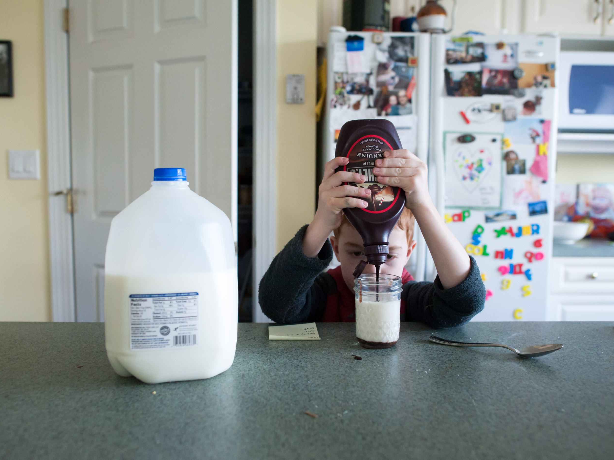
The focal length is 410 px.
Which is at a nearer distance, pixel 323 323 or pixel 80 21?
pixel 323 323

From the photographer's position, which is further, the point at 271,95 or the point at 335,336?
the point at 271,95

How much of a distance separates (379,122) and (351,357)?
37 centimetres

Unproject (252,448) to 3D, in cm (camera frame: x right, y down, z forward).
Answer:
(-5, 19, 36)

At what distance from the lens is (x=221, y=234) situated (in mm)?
516

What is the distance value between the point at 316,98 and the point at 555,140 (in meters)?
1.05

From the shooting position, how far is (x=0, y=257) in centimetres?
184

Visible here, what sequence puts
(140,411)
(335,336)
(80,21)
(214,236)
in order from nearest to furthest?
(140,411)
(214,236)
(335,336)
(80,21)

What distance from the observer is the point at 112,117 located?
1700 mm

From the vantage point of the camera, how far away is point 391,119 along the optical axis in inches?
68.9

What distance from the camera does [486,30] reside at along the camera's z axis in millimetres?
2004

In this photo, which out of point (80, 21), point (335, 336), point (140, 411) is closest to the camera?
point (140, 411)

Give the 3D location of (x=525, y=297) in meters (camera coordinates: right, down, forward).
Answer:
(0.95, 0.29, 1.81)

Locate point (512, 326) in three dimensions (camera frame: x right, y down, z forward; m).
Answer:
(0.37, 0.17, 0.75)

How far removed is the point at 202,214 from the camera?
51cm

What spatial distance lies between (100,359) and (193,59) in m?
1.30

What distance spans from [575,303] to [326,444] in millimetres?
1987

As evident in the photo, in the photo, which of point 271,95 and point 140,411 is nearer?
point 140,411

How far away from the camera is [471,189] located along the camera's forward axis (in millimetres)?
1779

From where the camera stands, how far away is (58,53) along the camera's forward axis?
5.77 ft

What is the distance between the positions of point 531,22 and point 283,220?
1.53 metres

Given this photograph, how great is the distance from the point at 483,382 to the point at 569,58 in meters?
2.04

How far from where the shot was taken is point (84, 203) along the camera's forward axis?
1.79 meters
